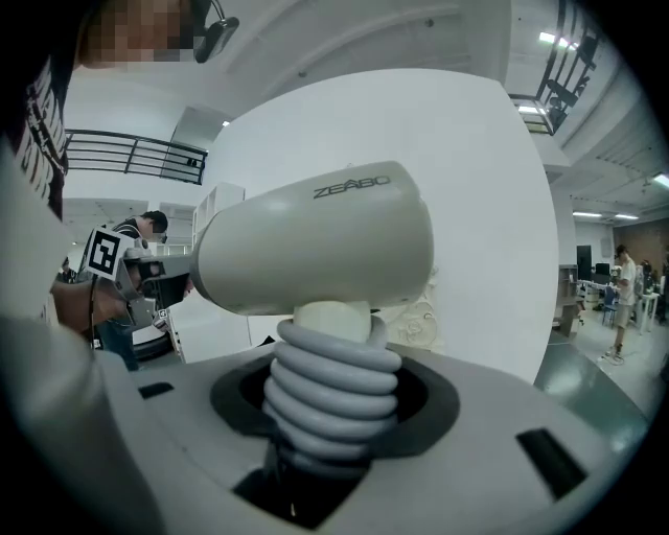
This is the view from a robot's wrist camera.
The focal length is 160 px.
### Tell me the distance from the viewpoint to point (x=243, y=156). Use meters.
1.303 meters

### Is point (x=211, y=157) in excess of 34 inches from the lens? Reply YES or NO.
YES

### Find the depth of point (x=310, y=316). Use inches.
2.9 inches

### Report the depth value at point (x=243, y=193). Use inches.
49.2 inches

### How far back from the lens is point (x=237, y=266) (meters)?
0.075 meters

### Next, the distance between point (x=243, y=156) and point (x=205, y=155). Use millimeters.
2718 millimeters

